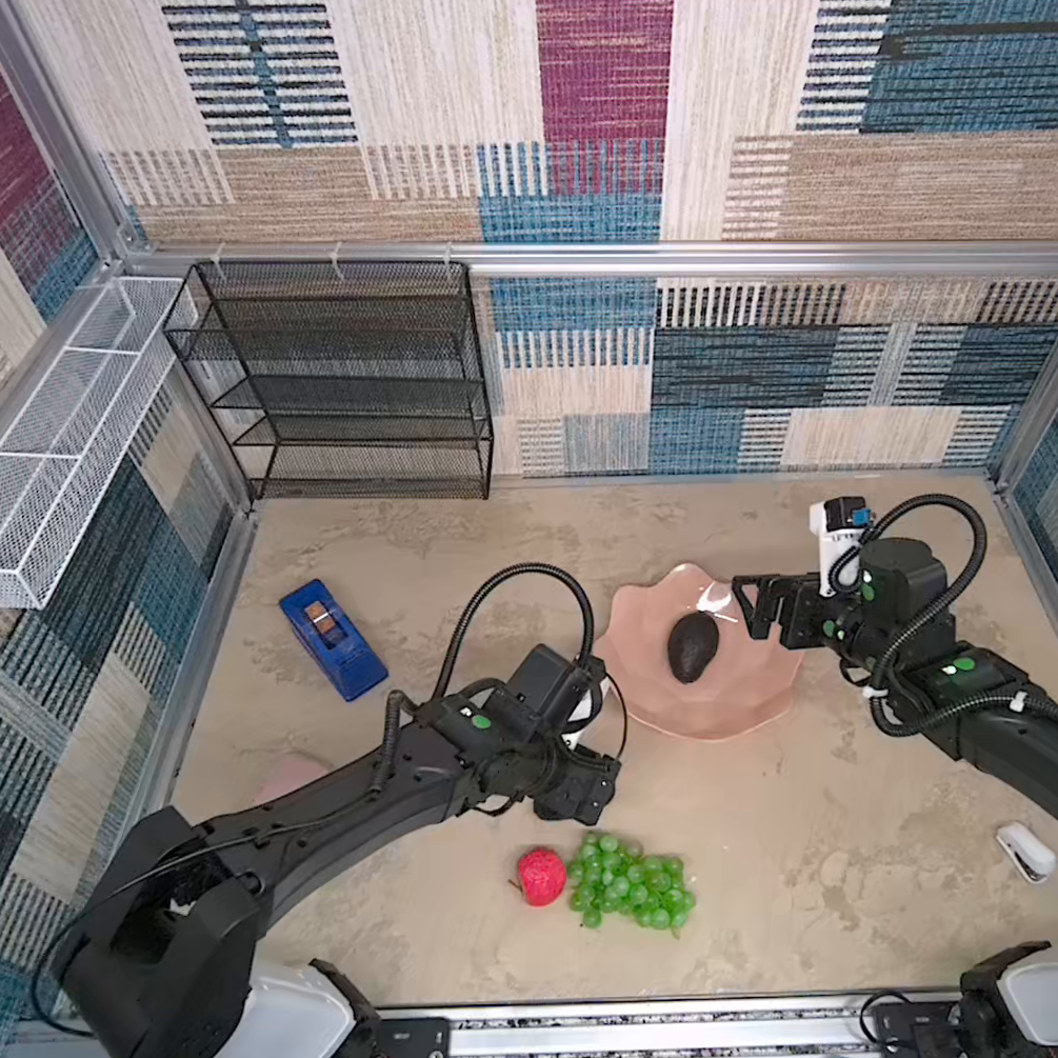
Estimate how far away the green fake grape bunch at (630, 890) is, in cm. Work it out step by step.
Actual span ≈ 13.1 cm
Endpoints: (568, 874), (693, 905)
Apparent span = √((693 - 568)² + (905 - 874)²) = 129 px
Focal length ≈ 800 px
Depth = focal length × actual span / apparent span = 800 × 13.1 / 129 = 81.2 cm
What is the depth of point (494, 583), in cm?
73.3
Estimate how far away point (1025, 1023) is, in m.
0.632
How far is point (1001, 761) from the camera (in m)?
0.572
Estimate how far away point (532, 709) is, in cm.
65.7
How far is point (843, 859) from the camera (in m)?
0.871
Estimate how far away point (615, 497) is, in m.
1.218
